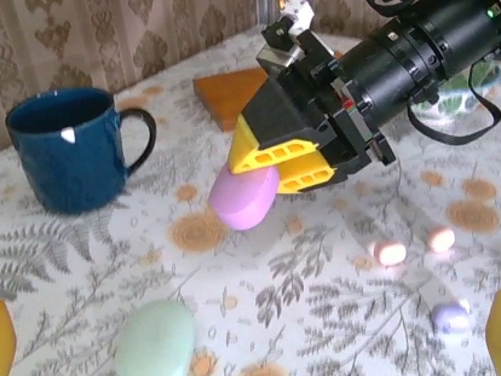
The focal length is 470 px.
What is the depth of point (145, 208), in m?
0.413
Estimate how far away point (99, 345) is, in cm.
29.6
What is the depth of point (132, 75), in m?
0.663
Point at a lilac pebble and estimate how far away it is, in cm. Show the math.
Position in the image: (449, 316)
Edges: (431, 317), (468, 317)
Size in pixels = 468 − 431 = 37 px
Real size ≈ 2.1 cm
Depth = focal length × real size ÷ size in pixels = 470 × 2.1 ÷ 37 = 26.7 cm
